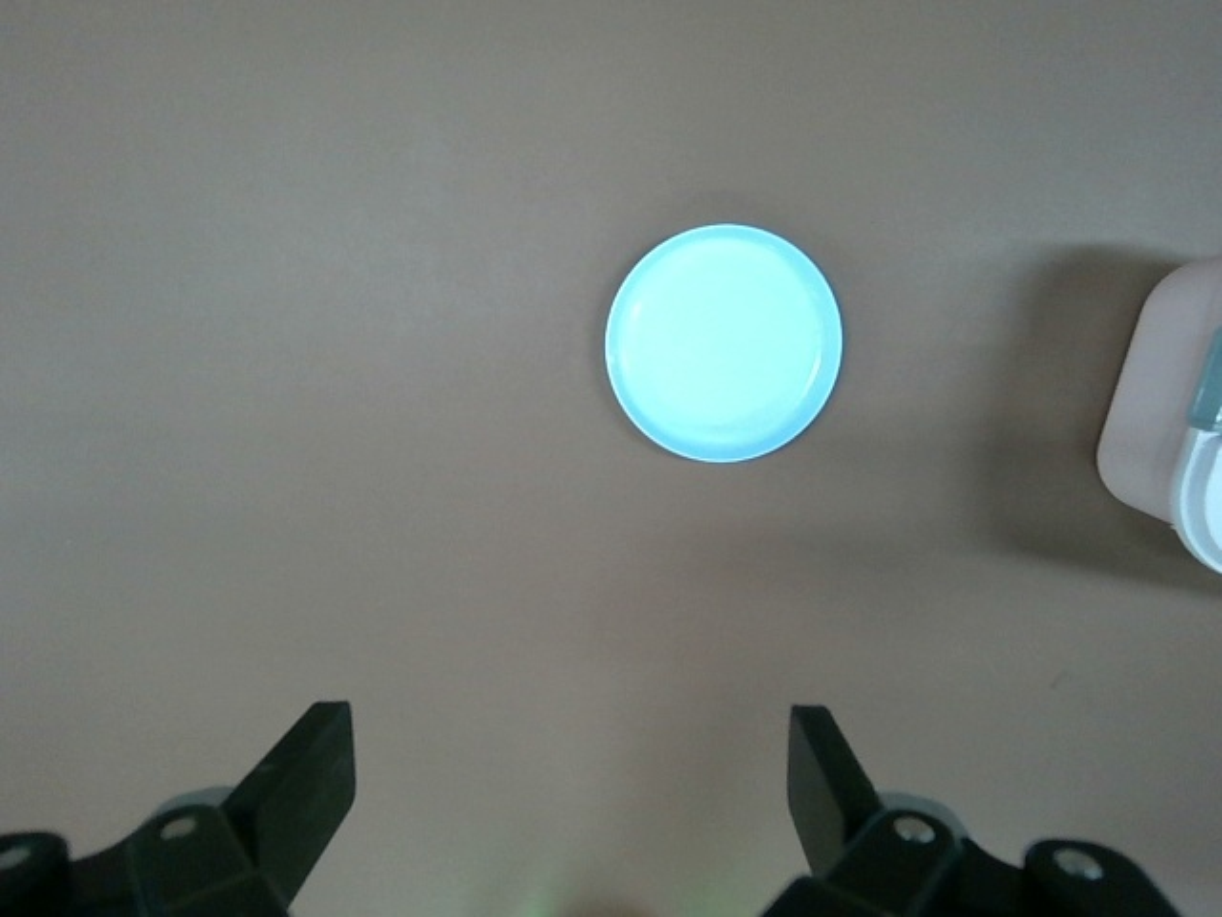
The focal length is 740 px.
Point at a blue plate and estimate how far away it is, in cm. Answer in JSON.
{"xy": [722, 325], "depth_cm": 59.2}
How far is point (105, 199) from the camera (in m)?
0.605
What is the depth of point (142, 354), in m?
0.626
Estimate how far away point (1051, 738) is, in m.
0.641
